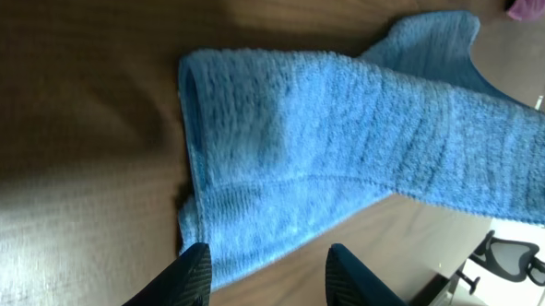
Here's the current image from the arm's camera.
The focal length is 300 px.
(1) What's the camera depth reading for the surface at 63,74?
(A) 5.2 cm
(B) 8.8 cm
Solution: B
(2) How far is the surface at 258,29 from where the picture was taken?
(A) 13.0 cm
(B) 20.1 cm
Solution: A
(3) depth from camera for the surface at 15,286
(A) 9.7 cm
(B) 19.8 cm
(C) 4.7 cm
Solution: A
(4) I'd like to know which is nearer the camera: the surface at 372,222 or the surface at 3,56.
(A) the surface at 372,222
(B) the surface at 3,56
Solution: B
